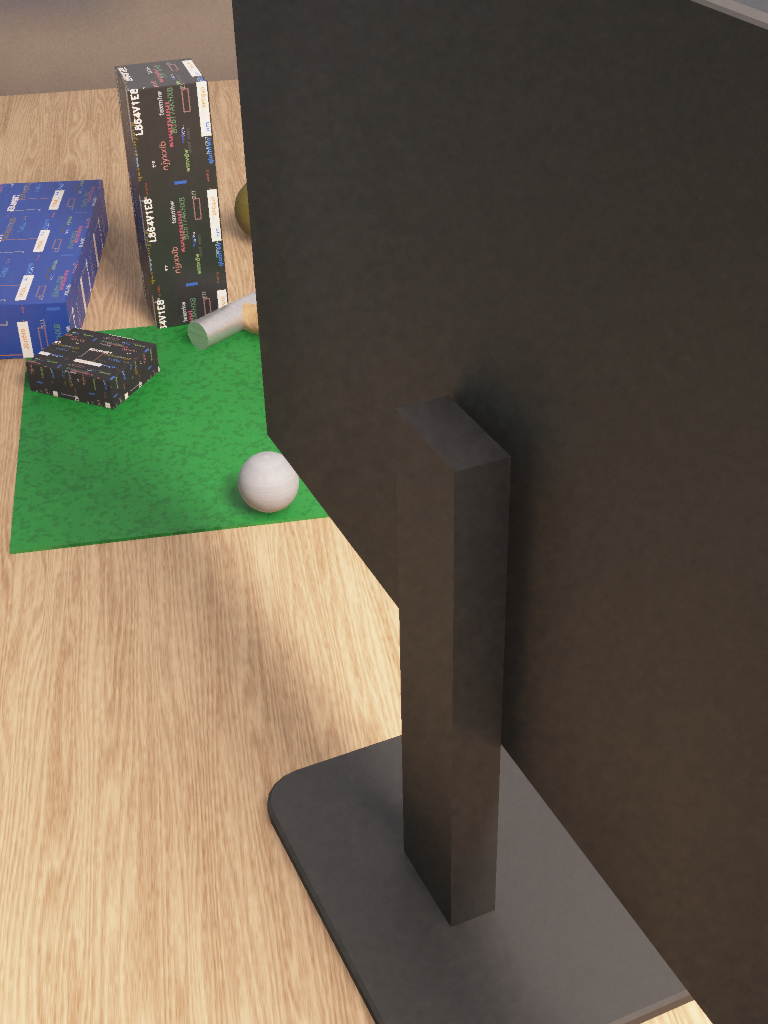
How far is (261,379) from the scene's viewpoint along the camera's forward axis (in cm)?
117.2

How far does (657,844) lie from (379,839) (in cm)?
25.0

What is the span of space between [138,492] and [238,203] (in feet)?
1.53

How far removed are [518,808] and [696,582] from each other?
340mm

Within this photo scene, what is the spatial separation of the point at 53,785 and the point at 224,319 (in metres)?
0.55

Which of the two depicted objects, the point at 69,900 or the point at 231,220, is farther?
the point at 231,220

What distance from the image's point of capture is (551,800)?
0.59 m

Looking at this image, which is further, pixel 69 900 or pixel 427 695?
pixel 69 900

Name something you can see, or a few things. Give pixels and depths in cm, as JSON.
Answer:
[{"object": "ball", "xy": [268, 482], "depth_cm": 97.6}]

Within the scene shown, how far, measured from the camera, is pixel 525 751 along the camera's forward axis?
606 millimetres

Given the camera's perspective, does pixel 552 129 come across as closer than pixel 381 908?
Yes

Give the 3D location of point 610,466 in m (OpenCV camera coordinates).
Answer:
(0.078, -0.016, 0.472)

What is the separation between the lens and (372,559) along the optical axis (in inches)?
28.94

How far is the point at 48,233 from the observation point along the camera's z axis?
4.303ft

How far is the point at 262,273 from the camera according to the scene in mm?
787

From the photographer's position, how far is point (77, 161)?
163.5 centimetres

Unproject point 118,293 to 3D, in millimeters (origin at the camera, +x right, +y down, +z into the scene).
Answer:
(-257, -212, 1328)

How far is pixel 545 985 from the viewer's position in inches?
25.76
